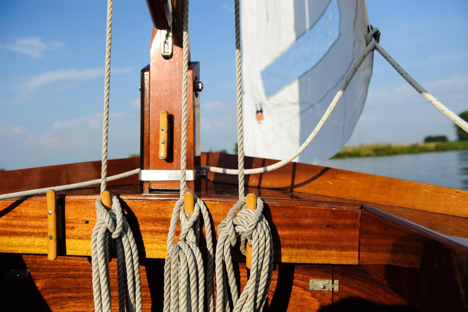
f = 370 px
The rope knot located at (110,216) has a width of 51 mm.
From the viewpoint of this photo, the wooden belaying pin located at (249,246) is 667 mm away.
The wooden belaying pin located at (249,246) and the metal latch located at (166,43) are 473 mm apart.
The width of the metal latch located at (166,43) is 27 mm.
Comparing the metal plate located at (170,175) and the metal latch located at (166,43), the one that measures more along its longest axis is the metal plate.
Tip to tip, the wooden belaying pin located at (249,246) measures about 134 mm.
